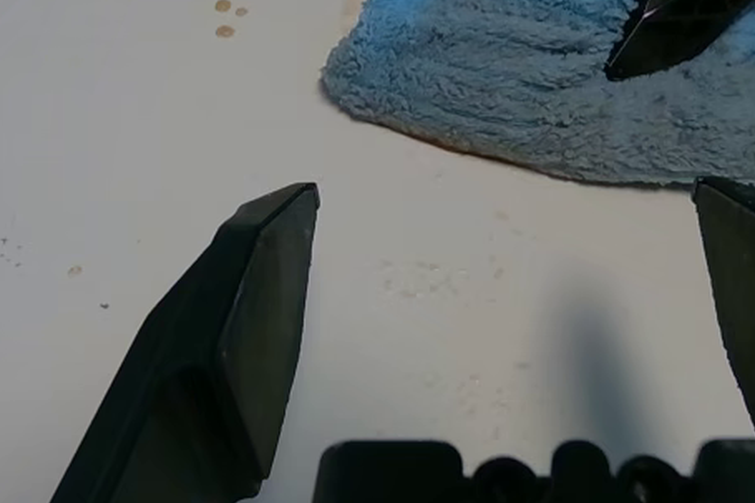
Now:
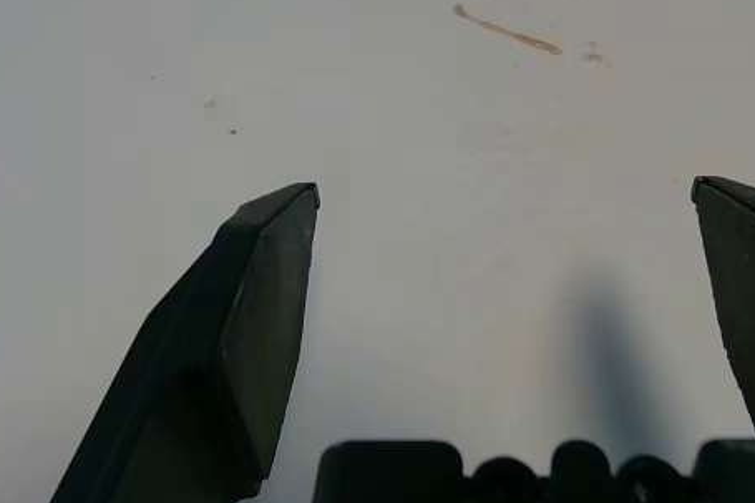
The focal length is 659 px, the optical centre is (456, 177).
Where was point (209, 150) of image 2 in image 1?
[109, 235]
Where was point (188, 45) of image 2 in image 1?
[88, 115]
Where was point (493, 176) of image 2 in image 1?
[418, 243]
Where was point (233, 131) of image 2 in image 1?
[135, 212]
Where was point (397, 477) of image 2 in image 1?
on the gripper
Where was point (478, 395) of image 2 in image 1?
hidden
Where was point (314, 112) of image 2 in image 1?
[225, 183]
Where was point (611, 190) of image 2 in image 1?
[543, 248]
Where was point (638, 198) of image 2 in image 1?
[571, 256]
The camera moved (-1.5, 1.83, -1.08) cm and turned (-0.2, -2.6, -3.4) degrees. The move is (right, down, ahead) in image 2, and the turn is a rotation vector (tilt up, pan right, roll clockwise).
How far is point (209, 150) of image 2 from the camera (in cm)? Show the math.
Same point in image 1: (109, 235)
Lens distortion: small
Corrected for the turn = (109, 235) rotated by (0.2, 2.6, 3.4) degrees = (144, 212)
Parallax in x = 144 − 209 = -65 px
Pixels from centre = 144 − 456 = -312 px
Depth = (focal length × move right − pixels from centre × move ahead) / parallax = (659 × (-1.5) − (-312) × (-1.08)) / (-65) = (-988.5 − 336.96) / (-65) = -1325.46 / (-65) = 20.4 cm
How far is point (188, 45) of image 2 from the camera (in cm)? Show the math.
Same point in image 1: (88, 115)
Lens distortion: small
Corrected for the turn = (88, 115) rotated by (0.2, 2.6, 3.4) degrees = (130, 94)
Parallax in x = 130 − 188 = -58 px
Pixels from centre = 130 − 456 = -326 px
Depth = (focal length × move right − pixels from centre × move ahead) / parallax = (659 × (-1.5) − (-326) × (-1.08)) / (-58) = (-988.5 − 352.08) / (-58) = -1340.58 / (-58) = 23.1 cm
